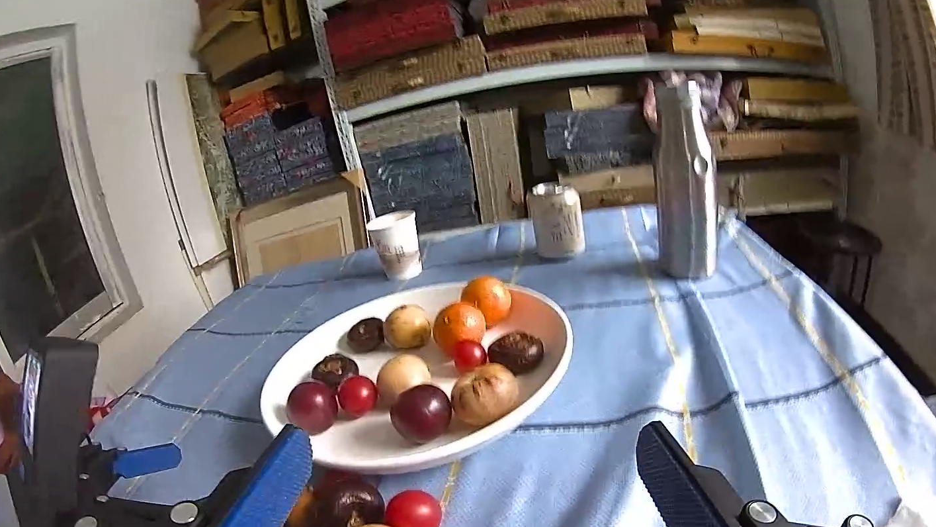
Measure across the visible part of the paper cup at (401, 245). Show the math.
Real span: about 6.1 cm
Edge pixels: (375, 249), (418, 243)
Apparent span = sqrt((418 - 375)^2 + (249 - 243)^2) = 43 px
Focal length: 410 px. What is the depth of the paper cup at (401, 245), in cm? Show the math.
Distance = focal length * real span / apparent span = 410 * 6.1 / 43 = 58.2 cm
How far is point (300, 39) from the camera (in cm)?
124.4
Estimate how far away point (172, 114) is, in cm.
114.8
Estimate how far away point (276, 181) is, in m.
1.520
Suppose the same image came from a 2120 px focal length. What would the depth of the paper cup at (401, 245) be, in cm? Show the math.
Distance = focal length * real span / apparent span = 2120 * 6.1 / 43 = 300.7 cm
